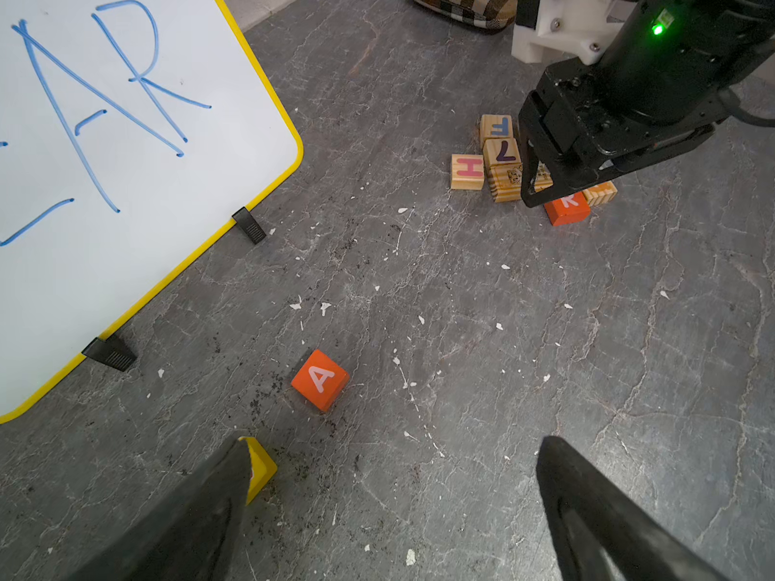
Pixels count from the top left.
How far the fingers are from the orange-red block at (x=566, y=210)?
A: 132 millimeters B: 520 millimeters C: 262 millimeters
C
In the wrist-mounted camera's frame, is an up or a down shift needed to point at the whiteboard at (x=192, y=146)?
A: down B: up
B
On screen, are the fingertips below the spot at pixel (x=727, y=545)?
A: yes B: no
B
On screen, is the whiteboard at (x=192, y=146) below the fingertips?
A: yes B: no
B
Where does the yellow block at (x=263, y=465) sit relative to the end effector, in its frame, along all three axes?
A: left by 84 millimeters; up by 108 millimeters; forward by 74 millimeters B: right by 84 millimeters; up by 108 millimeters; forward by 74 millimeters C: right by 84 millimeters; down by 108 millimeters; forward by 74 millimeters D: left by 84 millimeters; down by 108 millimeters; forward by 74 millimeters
D
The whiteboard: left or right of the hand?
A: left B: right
A
